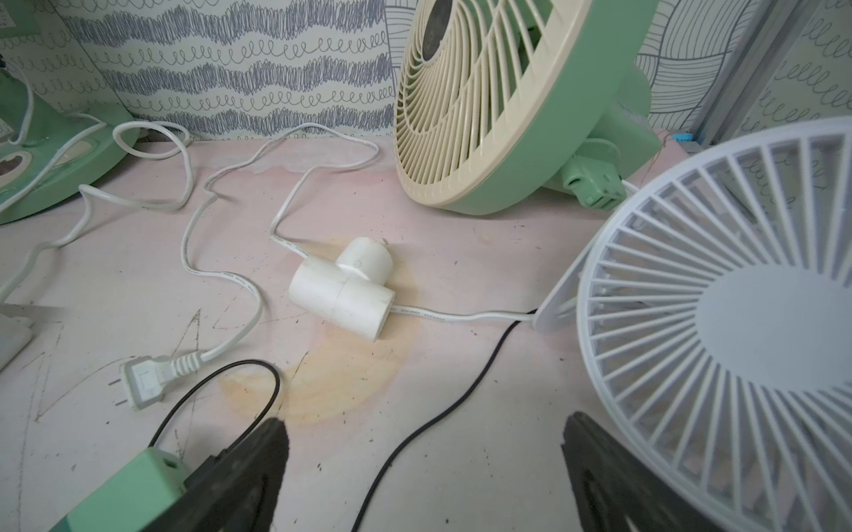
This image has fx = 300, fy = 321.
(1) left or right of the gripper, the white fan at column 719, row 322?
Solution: Pretty sure it's right.
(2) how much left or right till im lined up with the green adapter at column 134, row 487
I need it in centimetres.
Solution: That's 13.0 cm to the left.
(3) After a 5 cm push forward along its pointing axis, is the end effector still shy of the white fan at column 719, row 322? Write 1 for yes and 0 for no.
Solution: 0
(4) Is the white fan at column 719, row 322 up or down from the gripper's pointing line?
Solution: It's up.
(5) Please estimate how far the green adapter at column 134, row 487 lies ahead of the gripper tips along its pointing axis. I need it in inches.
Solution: Approx. 0.6 in.
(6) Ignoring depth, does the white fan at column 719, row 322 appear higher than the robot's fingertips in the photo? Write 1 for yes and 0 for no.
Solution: 1.
